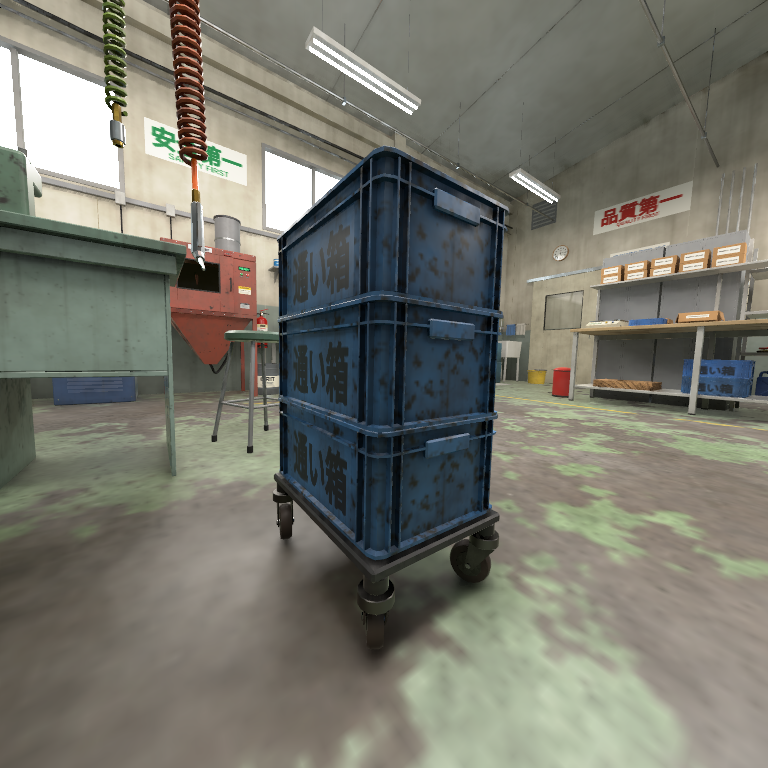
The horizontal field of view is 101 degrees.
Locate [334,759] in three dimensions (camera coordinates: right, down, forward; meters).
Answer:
(-0.058, 0.444, 0.370)

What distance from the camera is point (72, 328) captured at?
100.1 cm

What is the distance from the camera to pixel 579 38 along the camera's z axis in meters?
3.794

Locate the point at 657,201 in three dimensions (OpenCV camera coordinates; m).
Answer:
(4.390, -2.929, 5.023)

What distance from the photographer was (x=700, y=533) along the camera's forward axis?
2.891ft

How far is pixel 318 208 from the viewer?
1.938 ft

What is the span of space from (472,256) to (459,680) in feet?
2.206

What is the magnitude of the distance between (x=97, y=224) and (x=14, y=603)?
3880 millimetres

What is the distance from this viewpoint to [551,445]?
175.8cm

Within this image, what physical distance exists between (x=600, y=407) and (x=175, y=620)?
3.771m

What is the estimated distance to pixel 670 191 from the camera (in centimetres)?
489.4

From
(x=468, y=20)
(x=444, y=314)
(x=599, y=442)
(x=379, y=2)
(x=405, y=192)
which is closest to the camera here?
(x=405, y=192)

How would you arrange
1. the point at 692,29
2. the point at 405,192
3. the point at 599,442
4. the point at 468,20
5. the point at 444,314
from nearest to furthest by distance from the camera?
the point at 405,192 → the point at 444,314 → the point at 599,442 → the point at 468,20 → the point at 692,29

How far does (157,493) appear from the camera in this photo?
1.051 metres

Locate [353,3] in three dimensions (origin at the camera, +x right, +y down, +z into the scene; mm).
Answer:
(-323, -4026, 3311)

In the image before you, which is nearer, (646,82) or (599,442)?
(599,442)

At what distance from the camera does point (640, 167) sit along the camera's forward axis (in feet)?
17.004

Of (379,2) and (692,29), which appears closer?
(379,2)

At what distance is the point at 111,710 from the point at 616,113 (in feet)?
24.968

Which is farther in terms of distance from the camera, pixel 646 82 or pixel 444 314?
pixel 646 82

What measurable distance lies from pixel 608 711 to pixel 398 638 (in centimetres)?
30.1

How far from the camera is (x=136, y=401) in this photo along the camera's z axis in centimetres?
295.2

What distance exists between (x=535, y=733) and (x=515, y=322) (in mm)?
7436
